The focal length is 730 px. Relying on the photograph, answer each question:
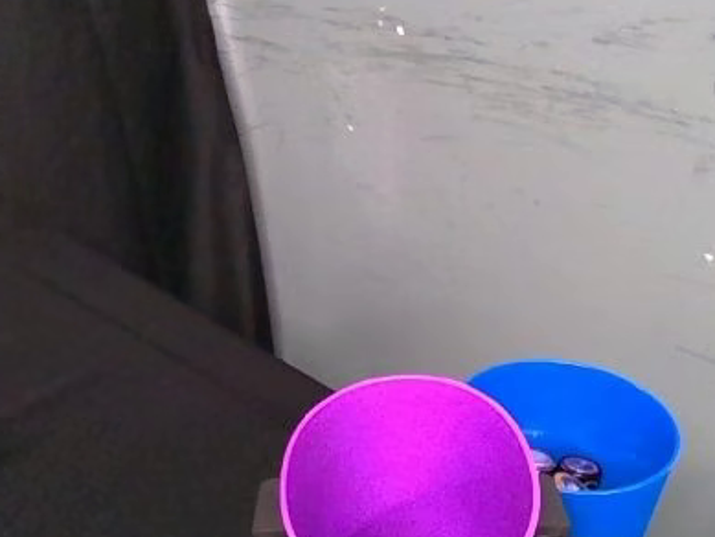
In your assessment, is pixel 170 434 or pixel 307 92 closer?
pixel 170 434

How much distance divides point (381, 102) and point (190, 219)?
32.7 centimetres

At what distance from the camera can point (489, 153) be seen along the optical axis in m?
0.660

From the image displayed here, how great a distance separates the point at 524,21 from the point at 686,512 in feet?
1.505

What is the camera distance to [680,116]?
0.517 m

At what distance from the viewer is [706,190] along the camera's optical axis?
523 millimetres

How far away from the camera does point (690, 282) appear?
0.562 metres

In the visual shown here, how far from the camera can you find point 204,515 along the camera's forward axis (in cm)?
41.5

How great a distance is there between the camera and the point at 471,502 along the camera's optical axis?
0.171 m

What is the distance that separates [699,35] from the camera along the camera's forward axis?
486 millimetres

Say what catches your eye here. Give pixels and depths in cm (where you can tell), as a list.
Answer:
- blue cup (572,469)
- purple cup (410,501): 17.6 cm

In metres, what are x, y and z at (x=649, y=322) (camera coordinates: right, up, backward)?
(0.244, -0.045, -0.605)

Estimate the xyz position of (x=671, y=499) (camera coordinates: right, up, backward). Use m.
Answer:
(0.290, -0.213, -0.664)

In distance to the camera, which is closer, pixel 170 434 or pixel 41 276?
pixel 170 434

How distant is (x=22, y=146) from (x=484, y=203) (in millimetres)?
486

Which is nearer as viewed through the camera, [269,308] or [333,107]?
[333,107]

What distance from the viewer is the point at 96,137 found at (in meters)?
0.816

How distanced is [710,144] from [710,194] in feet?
0.122
